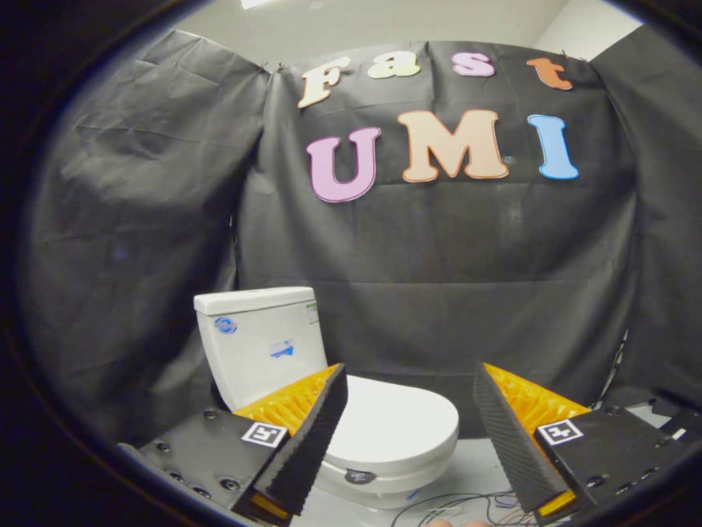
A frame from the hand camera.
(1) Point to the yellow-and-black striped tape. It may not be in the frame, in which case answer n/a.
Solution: n/a
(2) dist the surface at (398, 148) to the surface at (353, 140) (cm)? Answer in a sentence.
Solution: They're about 18.7 cm apart.
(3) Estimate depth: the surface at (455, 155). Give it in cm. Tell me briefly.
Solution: Close to 71.5 cm.
